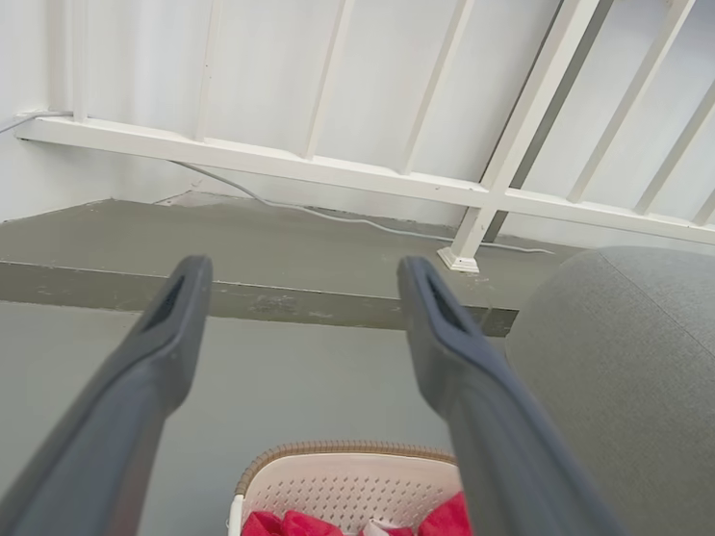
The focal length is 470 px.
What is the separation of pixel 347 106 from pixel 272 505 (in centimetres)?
81.9

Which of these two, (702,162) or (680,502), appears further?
(702,162)

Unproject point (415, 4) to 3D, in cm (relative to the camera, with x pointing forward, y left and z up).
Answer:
(94.7, -11.6, 53.4)

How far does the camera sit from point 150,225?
0.835 metres

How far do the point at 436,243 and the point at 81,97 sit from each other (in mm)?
792

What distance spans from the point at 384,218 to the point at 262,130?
0.362 meters

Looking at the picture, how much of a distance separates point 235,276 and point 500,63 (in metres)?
0.733

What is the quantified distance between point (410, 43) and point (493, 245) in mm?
510

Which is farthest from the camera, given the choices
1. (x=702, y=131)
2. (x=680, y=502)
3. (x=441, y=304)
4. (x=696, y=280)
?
(x=702, y=131)

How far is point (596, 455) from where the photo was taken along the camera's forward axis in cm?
60.6

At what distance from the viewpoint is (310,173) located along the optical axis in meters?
0.828

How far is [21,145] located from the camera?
2.181 ft

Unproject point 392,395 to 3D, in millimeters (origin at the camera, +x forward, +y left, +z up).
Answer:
(780, -52, -204)

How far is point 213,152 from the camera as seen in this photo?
29.93 inches

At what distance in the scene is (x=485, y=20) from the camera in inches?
38.84

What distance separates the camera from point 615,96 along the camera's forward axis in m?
1.109

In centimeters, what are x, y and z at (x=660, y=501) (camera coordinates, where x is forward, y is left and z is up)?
(52.8, -30.8, -24.0)

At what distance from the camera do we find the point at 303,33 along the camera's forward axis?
0.927 metres

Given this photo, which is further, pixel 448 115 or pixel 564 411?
pixel 448 115

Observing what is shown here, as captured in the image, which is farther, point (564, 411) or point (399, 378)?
point (399, 378)

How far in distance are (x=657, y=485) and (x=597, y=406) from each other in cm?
10.2

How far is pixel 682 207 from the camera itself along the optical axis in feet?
3.908

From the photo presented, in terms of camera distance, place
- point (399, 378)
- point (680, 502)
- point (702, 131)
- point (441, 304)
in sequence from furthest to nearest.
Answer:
point (702, 131), point (399, 378), point (680, 502), point (441, 304)
